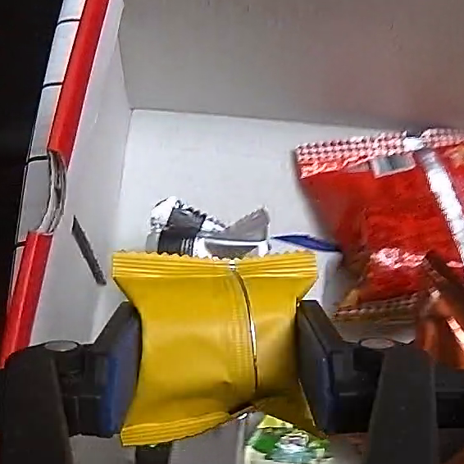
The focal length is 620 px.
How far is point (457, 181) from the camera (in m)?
0.271
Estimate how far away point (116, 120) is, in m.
0.269
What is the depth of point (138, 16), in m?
0.256
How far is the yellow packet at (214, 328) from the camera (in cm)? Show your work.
Real size: about 3.8 cm
Endpoints: (214, 259), (216, 425)
Size in pixels = sqrt((216 - 214)^2 + (425 - 259)^2) = 166 px
Distance = focal length * real size / size in pixels = 620 * 3.8 / 166 = 14.2 cm
